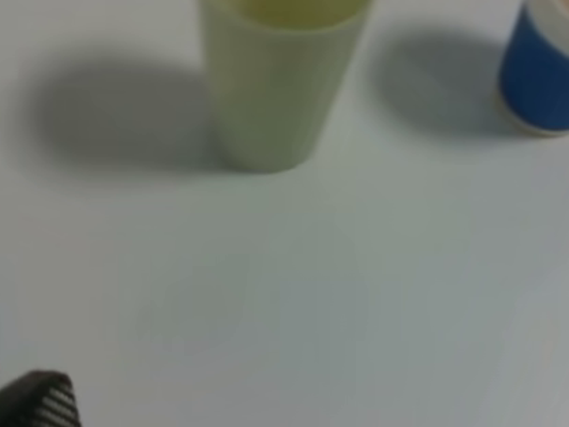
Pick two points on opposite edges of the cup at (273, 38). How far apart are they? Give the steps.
Real size ≈ 5.9 cm
Endpoints: (203, 38), (358, 38)
Size in the image = 358 - 203 = 155 px
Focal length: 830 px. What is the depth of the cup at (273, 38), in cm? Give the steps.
Depth = focal length · real size / size in the image = 830 · 5.9 / 155 = 31.6 cm
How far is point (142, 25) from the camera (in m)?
0.410
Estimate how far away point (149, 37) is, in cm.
40.6
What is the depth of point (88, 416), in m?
0.304
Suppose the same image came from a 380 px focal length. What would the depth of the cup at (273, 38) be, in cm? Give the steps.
Depth = focal length · real size / size in the image = 380 · 5.9 / 155 = 14.5 cm
